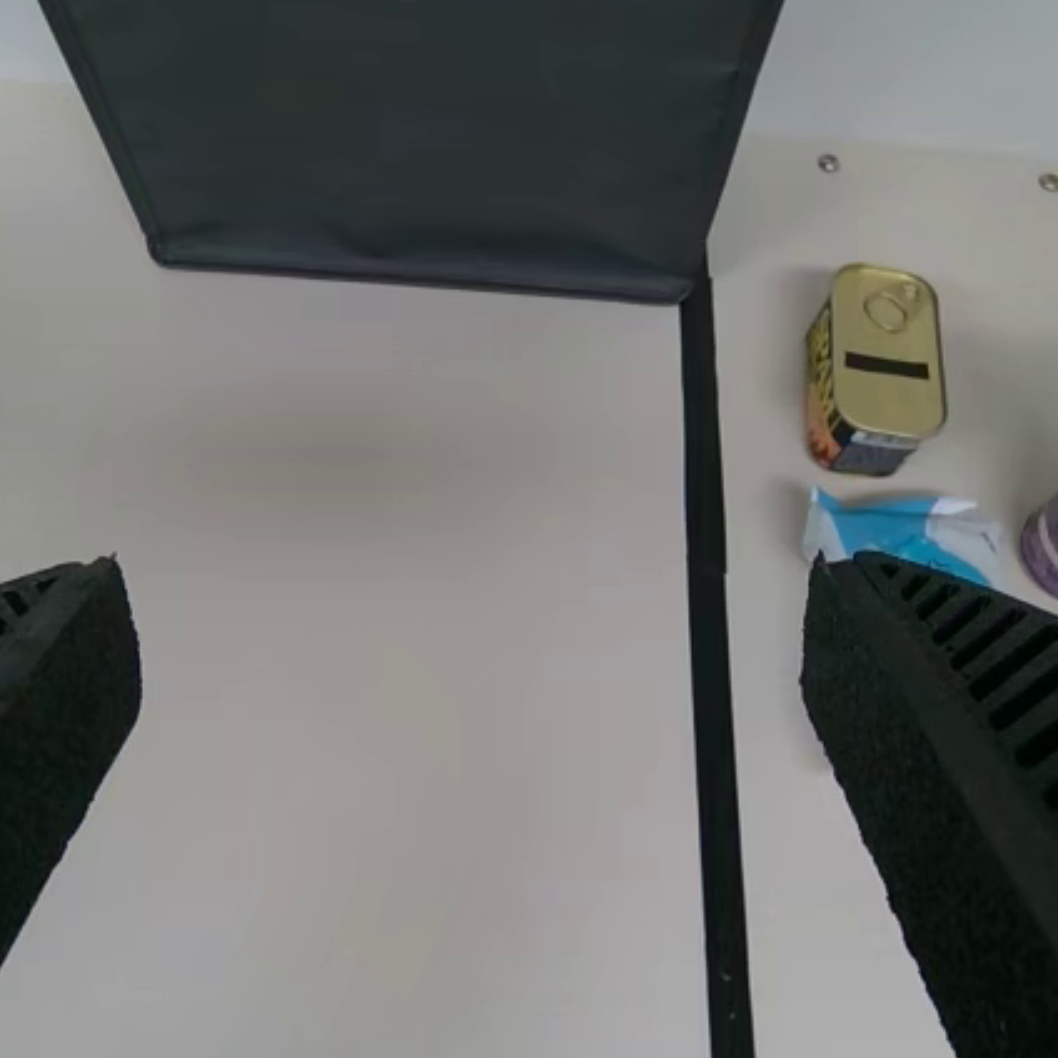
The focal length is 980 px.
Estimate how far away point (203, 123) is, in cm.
44.2
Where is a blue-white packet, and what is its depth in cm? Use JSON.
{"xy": [934, 532], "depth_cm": 43.7}
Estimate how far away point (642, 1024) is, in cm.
38.7
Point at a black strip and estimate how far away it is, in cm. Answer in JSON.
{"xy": [702, 427], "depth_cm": 50.7}
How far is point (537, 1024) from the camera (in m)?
0.384
